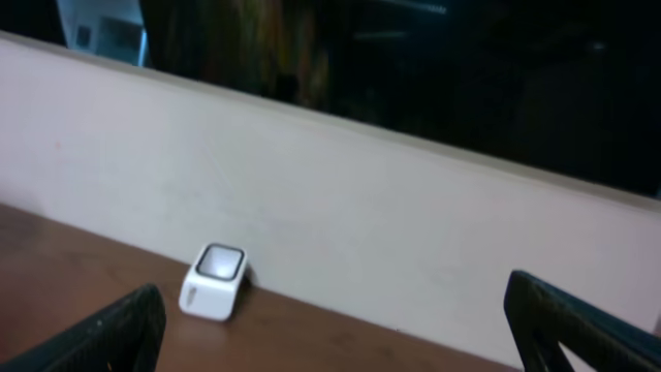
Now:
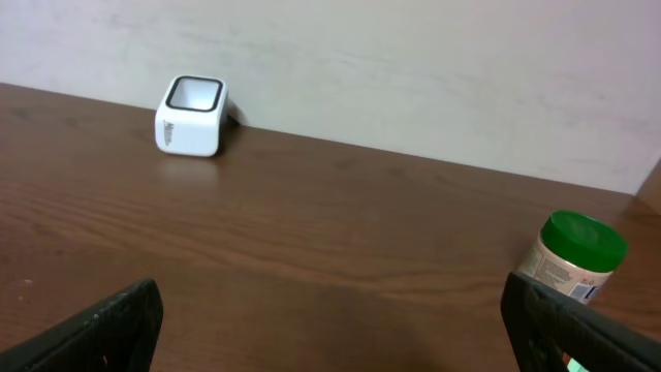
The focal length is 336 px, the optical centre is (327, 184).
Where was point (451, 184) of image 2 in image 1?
[435, 371]
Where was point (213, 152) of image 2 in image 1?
[226, 317]
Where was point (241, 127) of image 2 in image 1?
[252, 288]
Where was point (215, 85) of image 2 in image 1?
[238, 254]
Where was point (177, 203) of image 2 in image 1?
[187, 371]
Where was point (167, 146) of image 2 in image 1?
[188, 307]
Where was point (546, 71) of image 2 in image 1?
hidden
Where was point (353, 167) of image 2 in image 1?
[346, 343]
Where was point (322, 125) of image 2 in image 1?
[323, 294]
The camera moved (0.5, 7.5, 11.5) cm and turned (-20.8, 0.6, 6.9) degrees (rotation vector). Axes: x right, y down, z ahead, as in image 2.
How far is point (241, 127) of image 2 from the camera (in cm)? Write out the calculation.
Same point in image 1: (252, 288)
Lens distortion: small
Corrected for the turn = (252, 288) rotated by (20.8, -0.6, -6.9) degrees = (257, 171)
Parallax in y = 171 - 127 = 44 px
Pixels from centre = 171 - 184 = -13 px
Depth = (focal length * move down - pixels from centre * move ahead) / parallax = (336 * 7.5 - (-13) * 11.5) / 44 = (2520 - (-149.5)) / 44 = 2669.5 / 44 = 60.7 cm
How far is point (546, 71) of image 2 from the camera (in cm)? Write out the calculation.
Same point in image 1: hidden, so can't triangulate
Depth: about 53.7 cm
